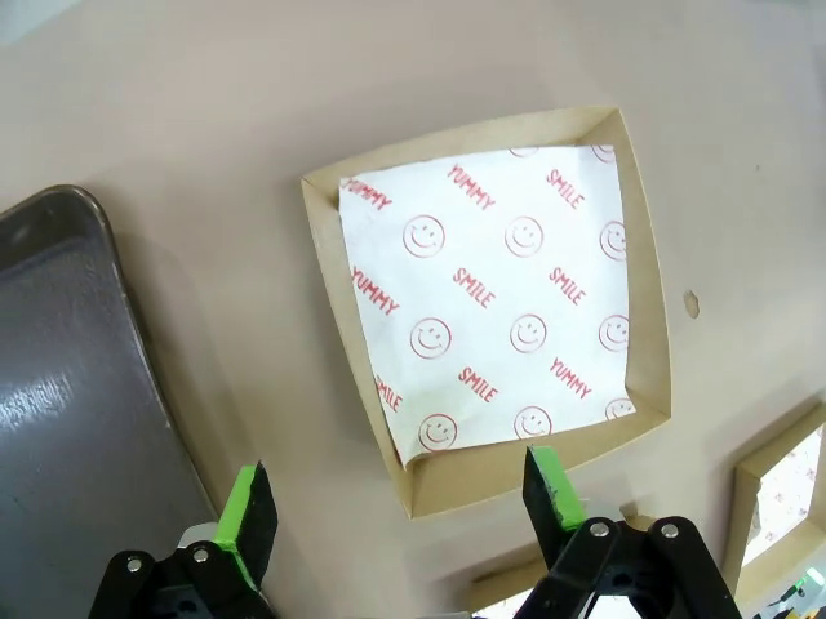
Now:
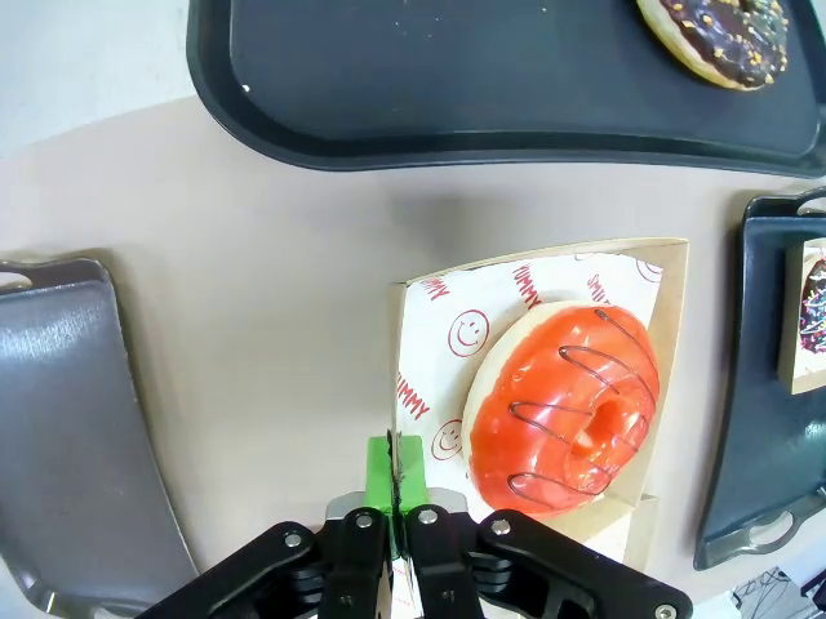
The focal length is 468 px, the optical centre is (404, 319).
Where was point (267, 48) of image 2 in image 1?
out of view
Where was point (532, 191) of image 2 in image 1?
[688, 39]
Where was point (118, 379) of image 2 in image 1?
[133, 397]
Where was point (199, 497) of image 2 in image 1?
[299, 560]
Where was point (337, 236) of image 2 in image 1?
[476, 95]
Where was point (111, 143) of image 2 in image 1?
[92, 29]
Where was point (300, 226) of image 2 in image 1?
[417, 85]
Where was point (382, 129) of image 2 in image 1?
out of view
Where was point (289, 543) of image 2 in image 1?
on the gripper
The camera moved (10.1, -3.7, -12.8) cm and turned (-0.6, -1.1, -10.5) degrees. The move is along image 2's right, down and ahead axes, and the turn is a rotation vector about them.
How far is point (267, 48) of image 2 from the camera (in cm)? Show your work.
Match in image 1: out of view, so can't triangulate
Depth by eye ≈ 28.2 cm
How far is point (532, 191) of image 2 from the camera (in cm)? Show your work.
Match in image 1: (688, 39)
Lens distortion: too large to triangulate
Depth by eye ≈ 32.2 cm
